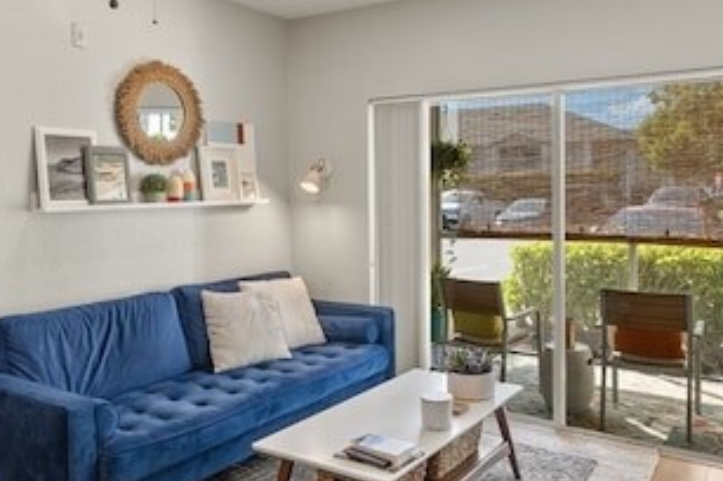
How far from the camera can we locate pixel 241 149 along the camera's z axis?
169 inches

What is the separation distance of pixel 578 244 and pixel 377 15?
76.4 inches

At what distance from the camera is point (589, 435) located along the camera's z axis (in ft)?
12.2

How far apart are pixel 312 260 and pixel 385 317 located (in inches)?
31.8

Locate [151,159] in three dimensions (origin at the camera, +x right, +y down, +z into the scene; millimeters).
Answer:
(-1169, -466, 3729)

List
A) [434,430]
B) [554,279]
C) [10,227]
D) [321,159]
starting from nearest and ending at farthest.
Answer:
[434,430] → [10,227] → [554,279] → [321,159]

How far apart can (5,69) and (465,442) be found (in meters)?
2.64

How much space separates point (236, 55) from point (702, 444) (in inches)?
139

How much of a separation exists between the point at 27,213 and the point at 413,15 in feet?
8.16

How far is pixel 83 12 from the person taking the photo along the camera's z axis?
335cm

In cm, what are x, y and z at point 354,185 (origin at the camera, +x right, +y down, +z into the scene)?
(-4, -38, 446)

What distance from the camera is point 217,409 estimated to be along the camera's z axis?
3009 mm

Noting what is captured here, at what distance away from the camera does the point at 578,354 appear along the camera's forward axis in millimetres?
3867

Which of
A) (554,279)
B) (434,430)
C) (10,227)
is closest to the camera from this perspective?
(434,430)

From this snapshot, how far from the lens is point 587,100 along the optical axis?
3628 millimetres

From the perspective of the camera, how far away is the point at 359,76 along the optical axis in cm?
437

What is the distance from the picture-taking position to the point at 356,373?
376 centimetres

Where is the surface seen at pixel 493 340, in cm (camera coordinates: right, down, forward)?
(80, 59, 402)

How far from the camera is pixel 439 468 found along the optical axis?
269cm

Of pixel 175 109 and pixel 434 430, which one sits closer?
pixel 434 430

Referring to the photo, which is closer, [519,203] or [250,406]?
[250,406]

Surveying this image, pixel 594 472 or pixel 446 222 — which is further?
pixel 446 222

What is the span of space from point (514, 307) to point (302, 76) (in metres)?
2.15
